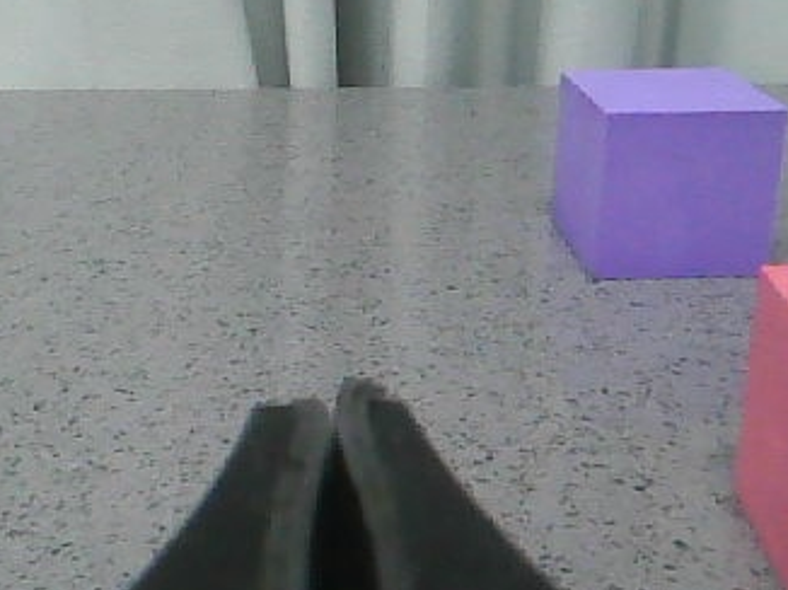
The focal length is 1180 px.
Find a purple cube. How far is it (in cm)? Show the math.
Position in the image: (670, 155)
Opposite edges: (557, 172), (779, 172)
Span in pixels = 779 − 557 = 222 px
Actual span ≈ 8.0 cm
Distance from the camera = focal length × actual span / span in pixels = 1180 × 8.0 / 222 = 42.5 cm
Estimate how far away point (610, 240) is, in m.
0.40
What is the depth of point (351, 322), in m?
0.38
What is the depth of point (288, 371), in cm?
34.6
